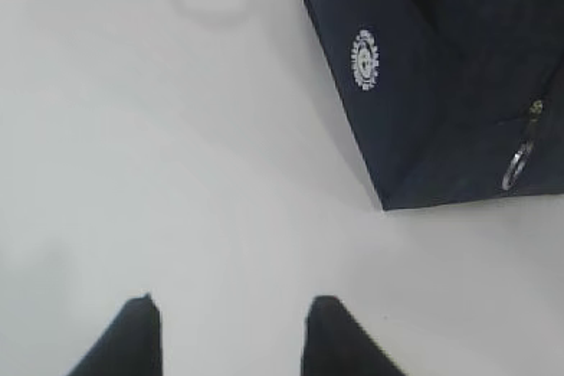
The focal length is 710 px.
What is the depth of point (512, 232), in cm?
41.9
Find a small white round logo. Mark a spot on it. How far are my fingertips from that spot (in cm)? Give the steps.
Where the fingertips would meet: pixel (232, 347), depth ≈ 12.0 cm
Small white round logo: pixel (364, 55), depth ≈ 42.4 cm
Ahead = object depth - fingertip depth = 42.4 - 12.0 = 30.4 cm
Right of the fingertips ≈ 8.5 cm
Down from the fingertips ≈ -9.5 cm
Straight-line distance = sqrt(ahead^2 + right^2 + down^2) = sqrt(30.4^2 + 8.5^2 + (-9.5)^2) = 33.0 cm
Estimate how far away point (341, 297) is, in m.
0.393
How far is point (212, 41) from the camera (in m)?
0.515
